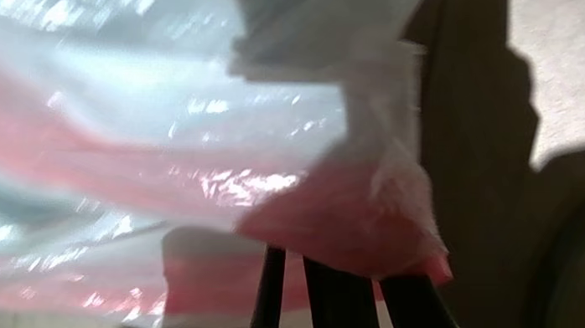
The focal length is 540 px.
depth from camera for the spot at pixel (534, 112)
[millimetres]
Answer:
323
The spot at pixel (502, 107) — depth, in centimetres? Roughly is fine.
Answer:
33
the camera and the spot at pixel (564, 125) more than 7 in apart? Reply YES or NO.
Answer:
YES
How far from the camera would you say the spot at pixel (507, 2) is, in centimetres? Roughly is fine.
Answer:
32
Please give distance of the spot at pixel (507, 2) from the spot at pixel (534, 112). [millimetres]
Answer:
66
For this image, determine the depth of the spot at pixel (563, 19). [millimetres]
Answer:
313
